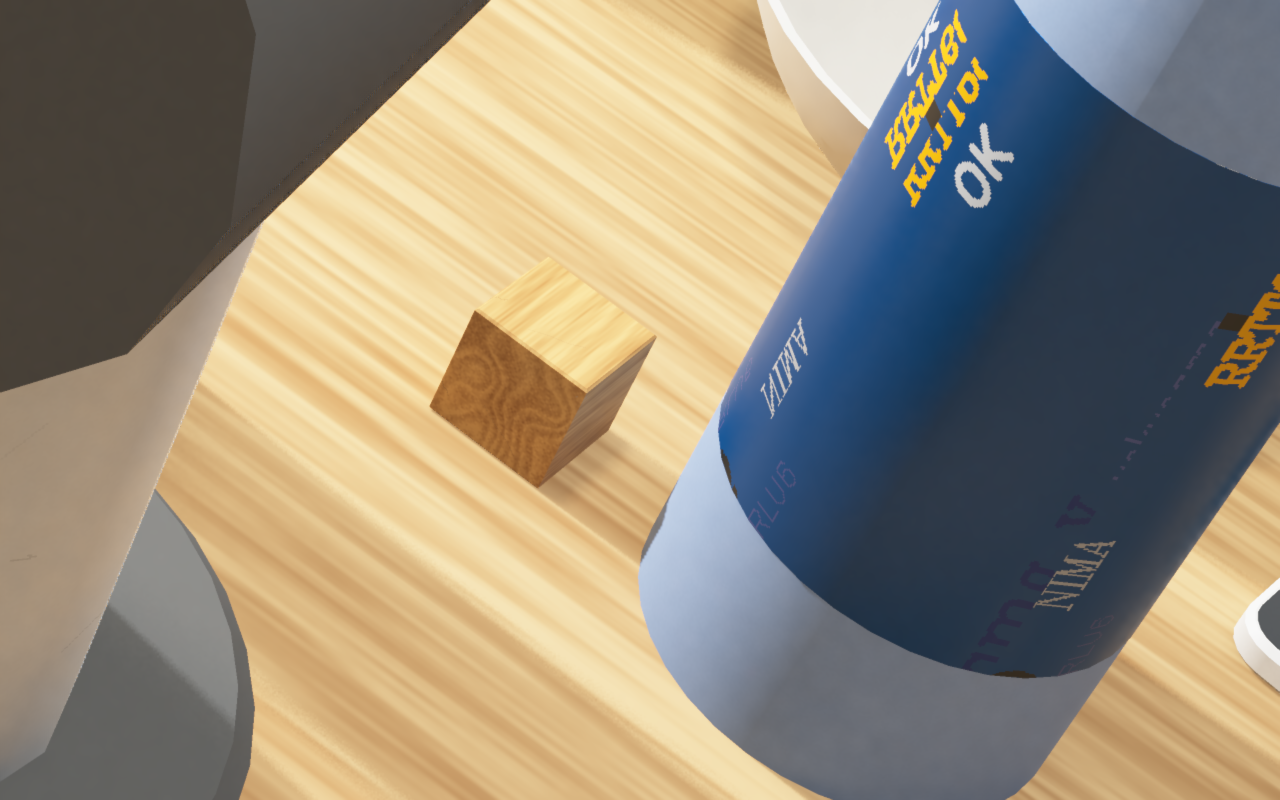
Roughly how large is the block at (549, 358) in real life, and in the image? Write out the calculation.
Actual size ≈ 3.7 cm
Endpoints: (484, 447), (597, 293)
Apparent size = √((597 - 484)² + (447 - 293)²) = 191 px
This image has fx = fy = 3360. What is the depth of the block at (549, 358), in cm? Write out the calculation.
Depth = focal length × actual size / apparent size = 3360 × 3.7 / 191 = 65.1 cm
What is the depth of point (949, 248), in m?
0.553
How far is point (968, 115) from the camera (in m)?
0.546
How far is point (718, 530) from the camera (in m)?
0.611
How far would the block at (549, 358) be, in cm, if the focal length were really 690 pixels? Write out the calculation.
Depth = focal length × actual size / apparent size = 690 × 3.7 / 191 = 13.4 cm
